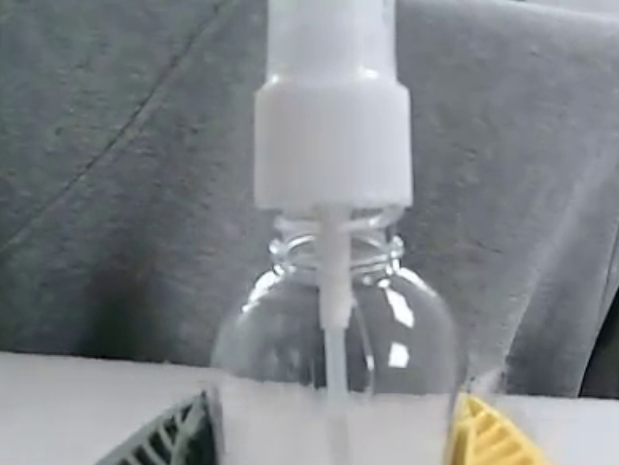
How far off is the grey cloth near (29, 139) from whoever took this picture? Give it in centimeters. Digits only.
32.7
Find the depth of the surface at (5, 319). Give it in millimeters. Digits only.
365
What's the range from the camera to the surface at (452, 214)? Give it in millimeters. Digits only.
359
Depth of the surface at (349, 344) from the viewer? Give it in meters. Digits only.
0.100
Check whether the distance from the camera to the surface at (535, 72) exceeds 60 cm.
No
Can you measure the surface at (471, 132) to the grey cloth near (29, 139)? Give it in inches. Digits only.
8.0
